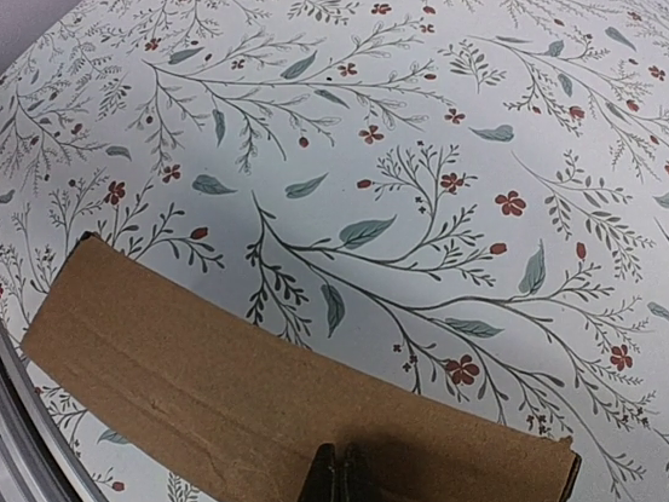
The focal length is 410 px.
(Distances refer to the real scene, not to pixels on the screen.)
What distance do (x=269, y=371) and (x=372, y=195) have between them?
5.59 inches

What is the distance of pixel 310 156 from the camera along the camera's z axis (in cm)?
24.6

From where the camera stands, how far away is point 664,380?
164mm

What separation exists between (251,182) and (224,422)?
0.167 m

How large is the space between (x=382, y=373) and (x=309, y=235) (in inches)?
3.30

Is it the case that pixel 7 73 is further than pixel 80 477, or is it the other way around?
pixel 7 73

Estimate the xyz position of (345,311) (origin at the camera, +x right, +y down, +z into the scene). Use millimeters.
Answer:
(5, 30, 206)

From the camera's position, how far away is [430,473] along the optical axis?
3.66 inches

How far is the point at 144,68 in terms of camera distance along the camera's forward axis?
0.310m

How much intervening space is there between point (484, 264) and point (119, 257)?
17.0cm

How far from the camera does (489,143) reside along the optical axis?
233mm

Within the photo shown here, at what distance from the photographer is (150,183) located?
25.6cm

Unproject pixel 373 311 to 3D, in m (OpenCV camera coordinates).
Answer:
(0.019, 0.030, 0.204)

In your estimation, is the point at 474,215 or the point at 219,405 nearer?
the point at 219,405

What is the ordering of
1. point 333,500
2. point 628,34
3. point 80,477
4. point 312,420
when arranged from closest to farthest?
point 333,500 < point 312,420 < point 80,477 < point 628,34

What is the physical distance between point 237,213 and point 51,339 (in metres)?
0.137

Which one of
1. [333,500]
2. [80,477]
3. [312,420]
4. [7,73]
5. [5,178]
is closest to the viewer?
[333,500]

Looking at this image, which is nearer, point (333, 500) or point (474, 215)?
point (333, 500)

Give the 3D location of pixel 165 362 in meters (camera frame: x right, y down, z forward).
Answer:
(-0.050, 0.033, 0.113)

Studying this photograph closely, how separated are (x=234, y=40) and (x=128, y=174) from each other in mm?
141

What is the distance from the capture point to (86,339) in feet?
0.385

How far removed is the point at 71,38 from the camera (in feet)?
1.200

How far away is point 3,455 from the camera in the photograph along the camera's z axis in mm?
192
